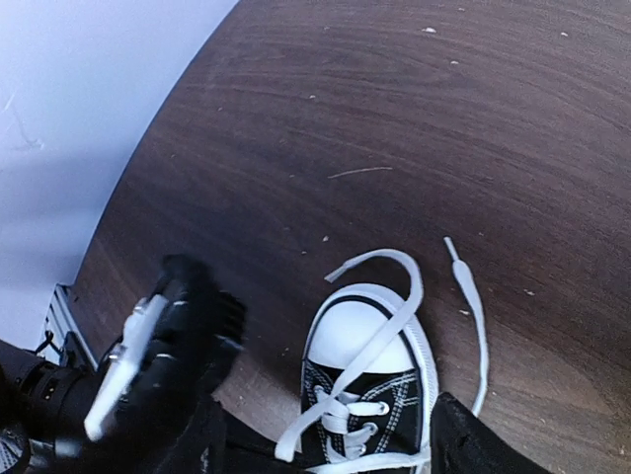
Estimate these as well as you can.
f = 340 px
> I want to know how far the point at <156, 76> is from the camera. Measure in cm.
47.2
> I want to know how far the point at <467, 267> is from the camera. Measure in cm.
21.4
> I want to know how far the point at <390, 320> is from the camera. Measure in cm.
19.4
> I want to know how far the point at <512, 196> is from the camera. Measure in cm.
21.2
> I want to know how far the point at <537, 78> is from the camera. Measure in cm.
22.2
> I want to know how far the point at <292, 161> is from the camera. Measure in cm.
30.7
